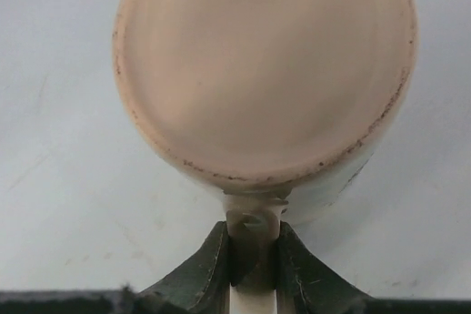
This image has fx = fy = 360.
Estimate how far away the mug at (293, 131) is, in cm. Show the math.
True size ≈ 5.8 cm
Endpoints: (139, 131), (384, 131)
Apparent size = 384 − 139 = 245 px
Distance from the camera = focal length × true size / apparent size = 360 × 5.8 / 245 = 8.5 cm
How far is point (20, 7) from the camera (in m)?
0.245
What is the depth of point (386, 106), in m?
0.079
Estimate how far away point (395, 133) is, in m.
0.211
